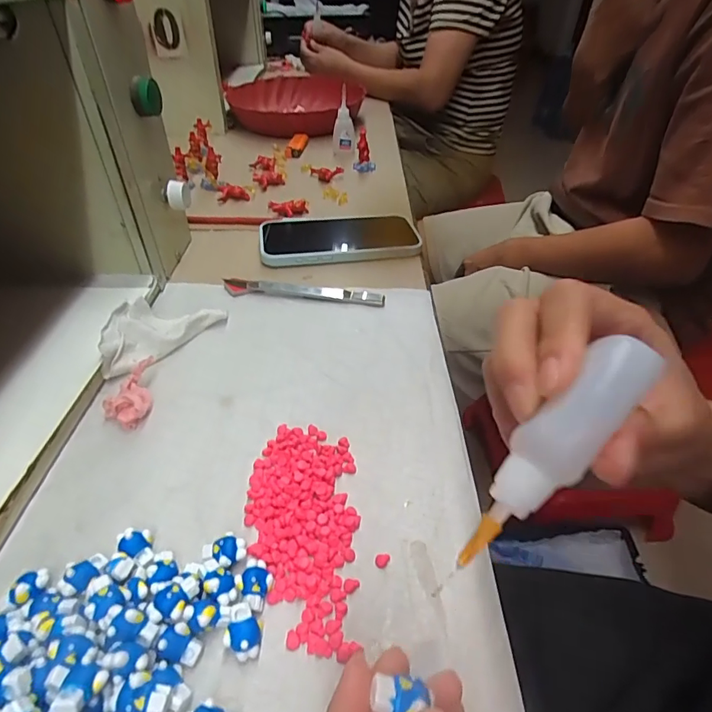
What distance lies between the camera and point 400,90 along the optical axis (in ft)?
3.16

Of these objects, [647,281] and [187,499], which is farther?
[647,281]

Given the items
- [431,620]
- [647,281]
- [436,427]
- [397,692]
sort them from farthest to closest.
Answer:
[647,281], [436,427], [431,620], [397,692]

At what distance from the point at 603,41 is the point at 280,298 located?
56.1cm

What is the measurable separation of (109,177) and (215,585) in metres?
0.30

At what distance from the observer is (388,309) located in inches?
15.79

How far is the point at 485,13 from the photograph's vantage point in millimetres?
846

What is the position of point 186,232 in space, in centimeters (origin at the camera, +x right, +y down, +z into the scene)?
(-18.1, -13.2, 49.2)

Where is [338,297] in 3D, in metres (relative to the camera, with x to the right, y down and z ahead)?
(-0.015, -0.052, 0.409)

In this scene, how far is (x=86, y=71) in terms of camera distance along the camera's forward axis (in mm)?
303

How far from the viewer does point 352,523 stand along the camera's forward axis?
0.25 metres

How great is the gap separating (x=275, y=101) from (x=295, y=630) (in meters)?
0.93

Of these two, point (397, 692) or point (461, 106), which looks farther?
point (461, 106)

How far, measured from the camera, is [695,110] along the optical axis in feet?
1.48

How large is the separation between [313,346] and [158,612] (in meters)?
0.21

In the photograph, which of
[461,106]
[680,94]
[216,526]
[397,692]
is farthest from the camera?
[461,106]

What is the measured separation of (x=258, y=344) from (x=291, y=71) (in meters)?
1.16

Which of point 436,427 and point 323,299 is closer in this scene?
point 436,427

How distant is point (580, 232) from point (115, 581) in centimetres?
63.0

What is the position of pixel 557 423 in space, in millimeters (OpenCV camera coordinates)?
(64, 21, 145)

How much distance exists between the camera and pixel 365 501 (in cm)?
26.1

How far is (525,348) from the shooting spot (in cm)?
16.3

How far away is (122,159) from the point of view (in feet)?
1.15
